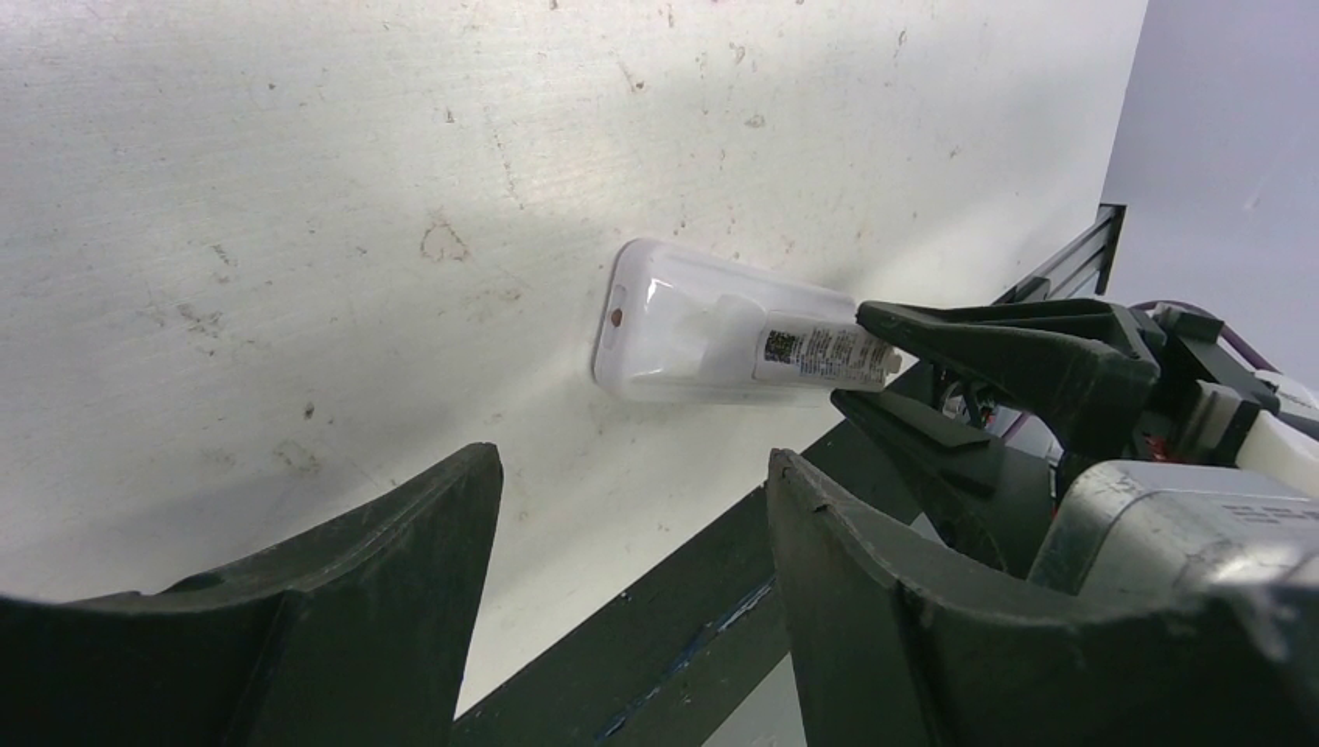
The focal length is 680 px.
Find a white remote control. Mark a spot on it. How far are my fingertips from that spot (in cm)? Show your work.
Where the fingertips would meet: at (632, 458), depth ≈ 14.9 cm
White remote control: at (686, 330), depth ≈ 20.5 cm
Forward = object depth − fingertip depth = 20.5 − 14.9 = 5.6 cm
Right of the fingertips ≈ 1.5 cm
Down from the fingertips ≈ -3.2 cm
Distance = √(forward² + right² + down²) = √(5.6² + 1.5² + (-3.2)²) = 6.6 cm
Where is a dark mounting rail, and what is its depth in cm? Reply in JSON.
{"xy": [731, 609], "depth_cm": 32.0}
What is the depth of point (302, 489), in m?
0.153
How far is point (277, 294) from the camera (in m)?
0.137
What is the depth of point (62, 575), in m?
0.124
